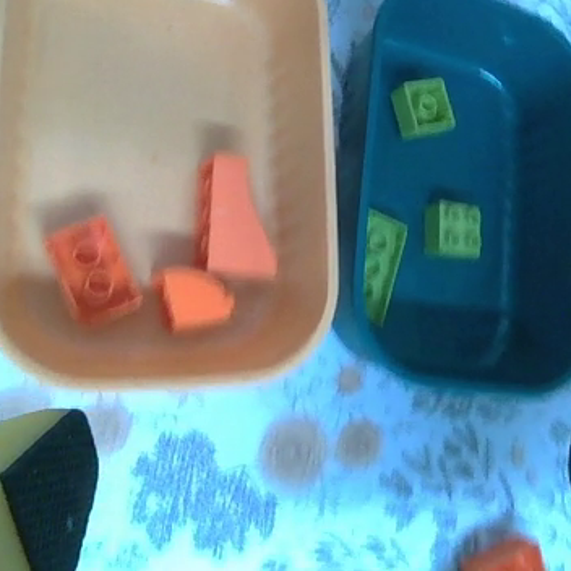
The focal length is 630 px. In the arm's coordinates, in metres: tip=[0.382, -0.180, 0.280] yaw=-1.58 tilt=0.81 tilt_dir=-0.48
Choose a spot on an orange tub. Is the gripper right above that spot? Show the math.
Orange tub: at (143, 59)
Spot straight below the gripper: (129, 391)
Error right in the image: about 0.004 m
Error up in the image: about 0.182 m
Image right, in the arm's axes = (cos(yaw), sin(yaw)) = (cos(-1.58), sin(-1.58)) = (-0.009, -1.000)
Image up, in the arm's axes = (-sin(yaw), cos(yaw)) = (1.000, -0.009)
Move = error right * image right + error up * image up = 0.004 * (-0.009, -1.000) + 0.182 * (1.000, -0.009) = (0.182, -0.006) m
New position = tip + move = (0.382, -0.180) + (0.182, -0.006) = (0.564, -0.186) m
Length of the move = sqrt(0.182^2 + (-0.006)^2) = 0.182 m
Lined up (within 0.02 m)? 0.182 >= 0.02, so no
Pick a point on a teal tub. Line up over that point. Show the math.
Teal tub: at (550, 221)
Spot straight below the gripper: (129, 391)
Error right in the image: about 0.270 m
Error up in the image: about 0.101 m
Image right, in the arm's axes = (cos(yaw), sin(yaw)) = (cos(-1.58), sin(-1.58)) = (-0.009, -1.000)
Image up, in the arm's axes = (-sin(yaw), cos(yaw)) = (1.000, -0.009)
Move = error right * image right + error up * image up = 0.270 * (-0.009, -1.000) + 0.101 * (1.000, -0.009) = (0.099, -0.271) m
New position = tip + move = (0.382, -0.180) + (0.099, -0.271) = (0.481, -0.451) m
Length of the move = sqrt(0.099^2 + (-0.271)^2) = 0.289 m
Lined up to begin with (within 0.02 m)? 0.289 >= 0.02, so no
